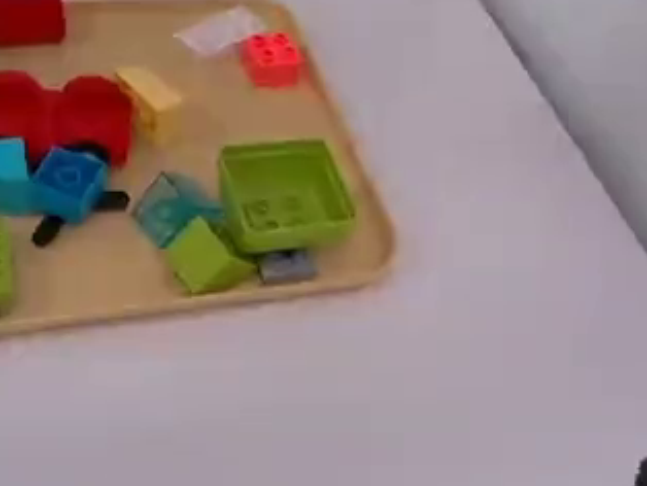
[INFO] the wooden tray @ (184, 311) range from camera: 16.8 inches
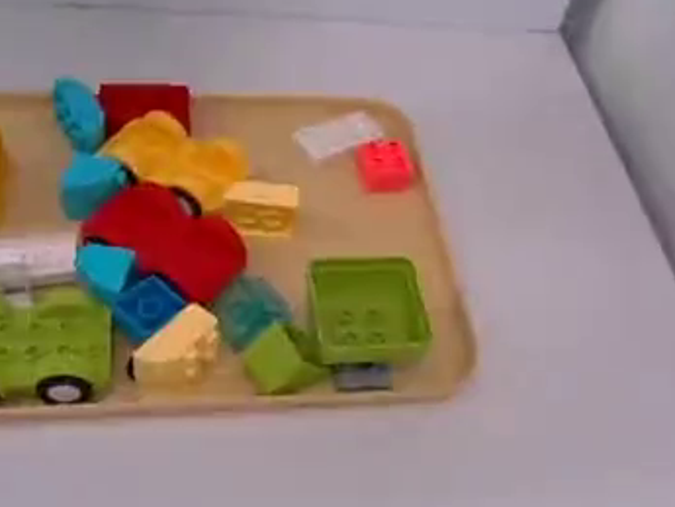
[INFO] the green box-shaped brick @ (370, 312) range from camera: 17.3 inches
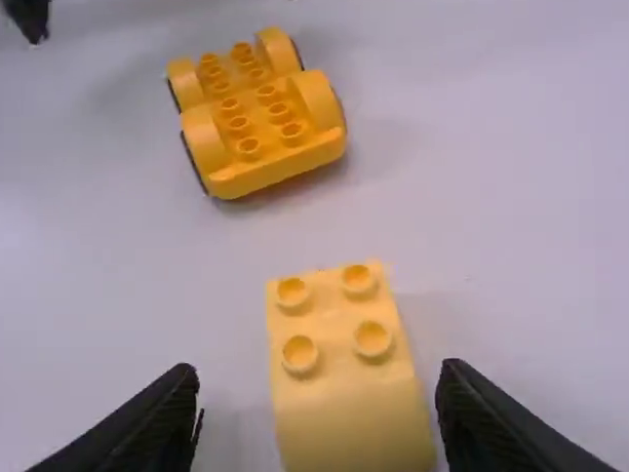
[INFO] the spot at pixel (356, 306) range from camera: 3.8 inches
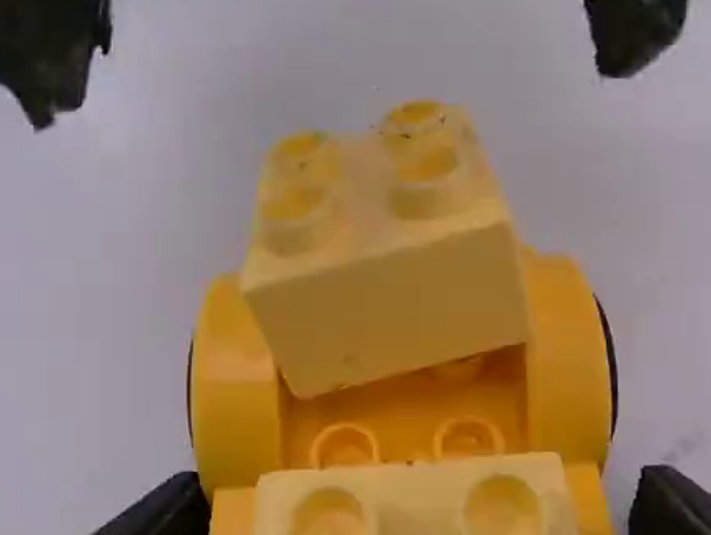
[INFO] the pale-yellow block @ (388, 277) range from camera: 3.0 inches
